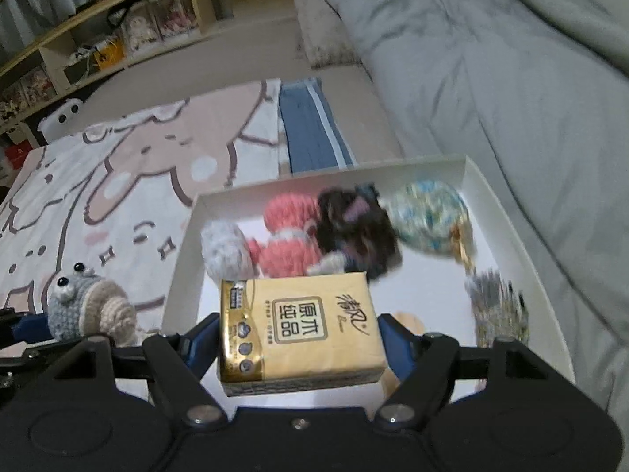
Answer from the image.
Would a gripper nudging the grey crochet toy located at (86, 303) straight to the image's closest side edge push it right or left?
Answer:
left
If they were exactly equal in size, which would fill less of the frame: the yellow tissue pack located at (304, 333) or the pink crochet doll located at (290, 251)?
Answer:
the pink crochet doll
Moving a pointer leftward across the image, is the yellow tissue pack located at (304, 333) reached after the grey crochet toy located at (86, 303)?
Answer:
no
